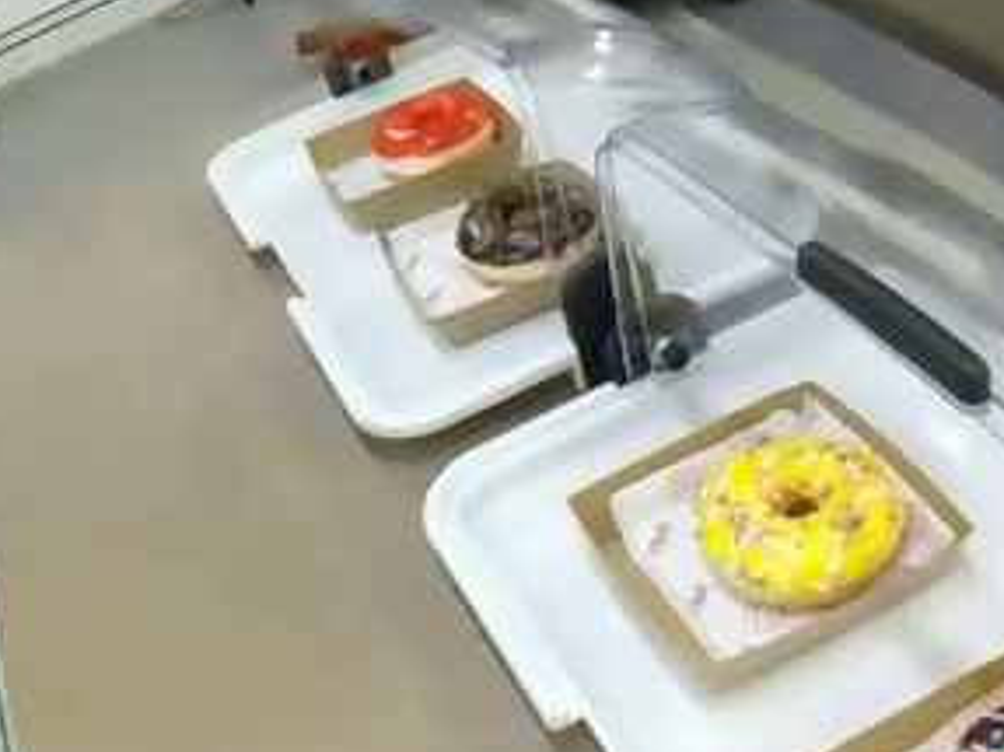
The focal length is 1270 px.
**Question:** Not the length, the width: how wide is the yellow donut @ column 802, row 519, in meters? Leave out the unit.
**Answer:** 0.093

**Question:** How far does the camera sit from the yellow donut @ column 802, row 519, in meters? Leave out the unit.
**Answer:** 0.548

